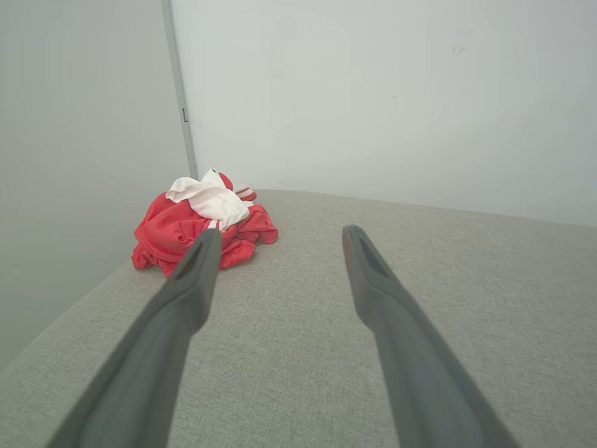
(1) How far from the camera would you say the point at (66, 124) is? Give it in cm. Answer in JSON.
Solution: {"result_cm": 54}
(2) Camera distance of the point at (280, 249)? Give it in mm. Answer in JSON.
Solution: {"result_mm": 387}
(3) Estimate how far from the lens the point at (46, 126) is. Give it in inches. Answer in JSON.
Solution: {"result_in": 20}
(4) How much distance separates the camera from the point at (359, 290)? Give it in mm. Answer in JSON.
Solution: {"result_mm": 87}
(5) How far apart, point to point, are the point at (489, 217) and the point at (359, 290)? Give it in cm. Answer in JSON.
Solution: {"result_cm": 46}
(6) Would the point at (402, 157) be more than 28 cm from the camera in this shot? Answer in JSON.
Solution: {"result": true}
